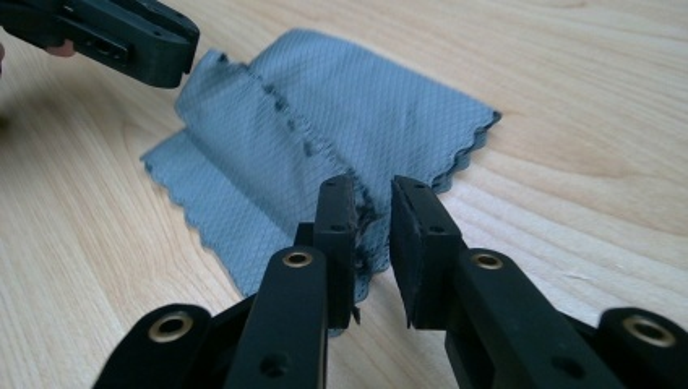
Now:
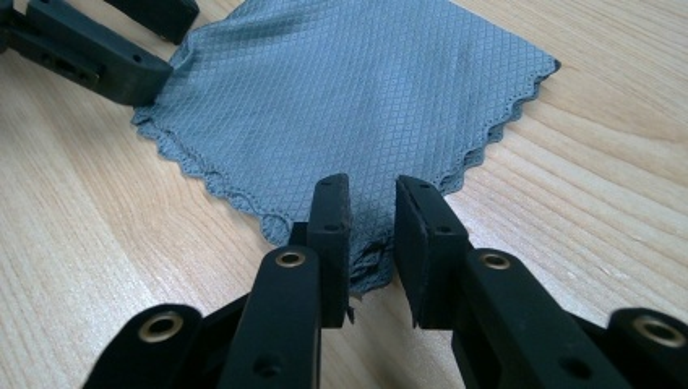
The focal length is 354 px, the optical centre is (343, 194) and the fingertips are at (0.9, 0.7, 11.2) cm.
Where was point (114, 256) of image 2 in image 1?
[108, 320]
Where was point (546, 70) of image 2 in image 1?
[485, 121]
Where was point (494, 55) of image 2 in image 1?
[437, 111]
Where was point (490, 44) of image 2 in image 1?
[434, 101]
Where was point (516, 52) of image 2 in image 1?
[457, 107]
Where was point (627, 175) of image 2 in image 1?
[570, 214]
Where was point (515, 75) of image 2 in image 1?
[456, 128]
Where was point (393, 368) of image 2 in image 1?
out of view
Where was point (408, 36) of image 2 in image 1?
[363, 99]
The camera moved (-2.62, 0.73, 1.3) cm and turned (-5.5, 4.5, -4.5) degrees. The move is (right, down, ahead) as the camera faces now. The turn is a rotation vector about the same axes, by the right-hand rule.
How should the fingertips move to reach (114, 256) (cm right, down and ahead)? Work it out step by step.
Match in image 1: (108, 320)
Lens distortion: small
Corrected for the turn = (108, 320) rotated by (5.5, -4.5, 4.5) degrees = (65, 269)
Parallax in x = 65 - 114 = -49 px
Pixels from centre = 65 - 343 = -278 px
Depth = (focal length * move right - pixels from centre * move ahead) / parallax = (354 * (-2.62) - (-278) * 1.3) / (-49) = (-927.48 - (-361.4)) / (-49) = -566.08 / (-49) = 11.6 cm
Right of the camera = (x - centre x) * depth / focal length = (114 - 343) * 11.6 / 354 = -7.5 cm
Down from the camera = (y - centre y) * depth / focal length = (256 - 194) * 11.6 / 354 = 2.0 cm
Offset = (right, down, depth) - fingertips = (-7.5, 2.0, 11.6) - (0.9, 0.7, 11.2) = (-8.4, 1.3, 0.4) cm
Would the fingertips close on that exact spot? no
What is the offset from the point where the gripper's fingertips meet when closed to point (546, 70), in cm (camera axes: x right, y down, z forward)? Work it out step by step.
Match in image 1: (485, 121)
Lens distortion: small
Corrected for the turn = (485, 121) rotated by (5.5, -4.5, 4.5) degrees = (463, 98)
Parallax in x = 463 - 546 = -83 px
Pixels from centre = 463 - 343 = 120 px
Depth = (focal length * move right - pixels from centre * move ahead) / parallax = (354 * (-2.62) - 120 * 1.3) / (-83) = (-927.48 - 156) / (-83) = -1083.48 / (-83) = 13.1 cm
Right of the camera = (x - centre x) * depth / focal length = (546 - 343) * 13.1 / 354 = 7.5 cm
Down from the camera = (y - centre y) * depth / focal length = (70 - 194) * 13.1 / 354 = -4.6 cm
Offset = (right, down, depth) - fingertips = (7.5, -4.6, 13.1) - (0.9, 0.7, 11.2) = (6.6, -5.3, 1.9) cm
Would the fingertips close on that exact spot? no
